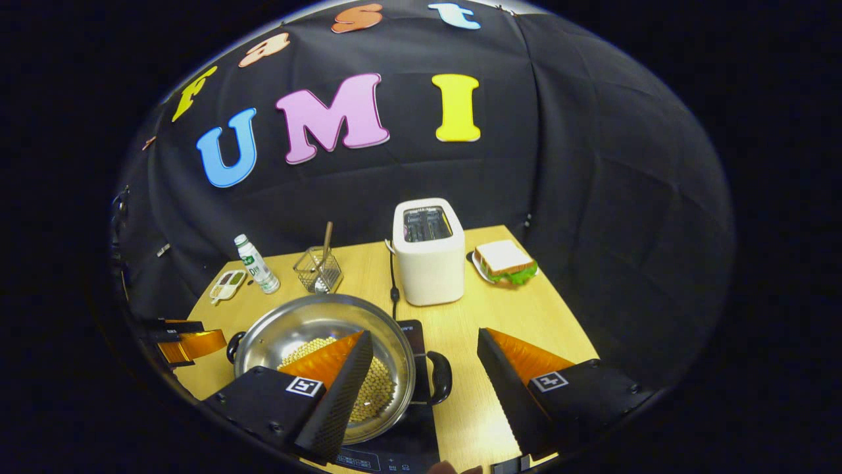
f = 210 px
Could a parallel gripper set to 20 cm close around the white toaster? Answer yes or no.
yes
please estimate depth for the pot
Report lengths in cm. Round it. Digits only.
29
